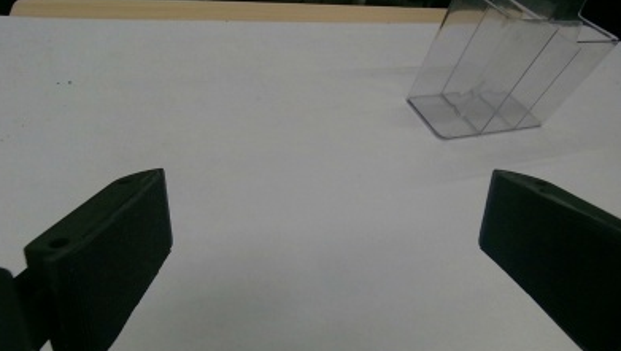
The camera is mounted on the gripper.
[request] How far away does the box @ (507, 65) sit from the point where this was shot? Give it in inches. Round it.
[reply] I'd say 10 in.
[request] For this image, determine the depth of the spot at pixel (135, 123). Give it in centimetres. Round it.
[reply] Looks like 24 cm.
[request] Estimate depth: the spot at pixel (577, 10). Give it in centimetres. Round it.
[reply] Roughly 30 cm.
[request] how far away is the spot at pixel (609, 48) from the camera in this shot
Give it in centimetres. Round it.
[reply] Roughly 27 cm.
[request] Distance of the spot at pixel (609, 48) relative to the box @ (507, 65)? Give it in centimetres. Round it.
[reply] It comes to 10 cm.
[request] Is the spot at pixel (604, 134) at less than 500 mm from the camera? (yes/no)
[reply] yes
